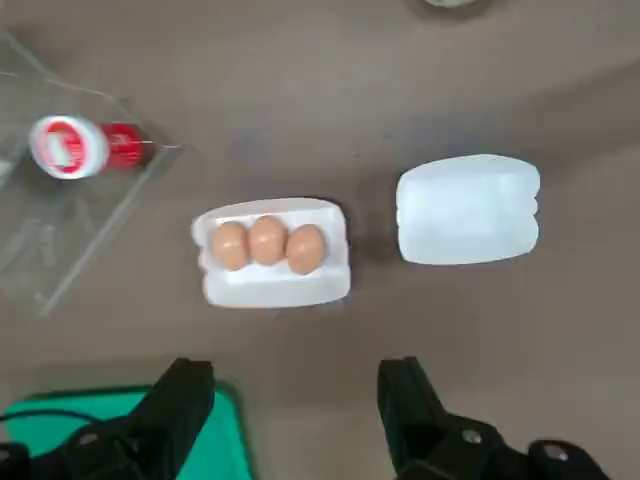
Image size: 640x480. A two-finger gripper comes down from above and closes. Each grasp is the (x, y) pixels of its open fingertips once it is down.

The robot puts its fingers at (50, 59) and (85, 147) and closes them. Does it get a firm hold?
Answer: No

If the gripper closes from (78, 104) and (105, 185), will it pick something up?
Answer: Yes

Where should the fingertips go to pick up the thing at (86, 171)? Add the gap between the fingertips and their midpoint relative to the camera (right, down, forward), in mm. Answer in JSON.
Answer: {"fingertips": [[71, 105], [89, 187]], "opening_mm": 74, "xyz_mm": [-228, -91, 361]}

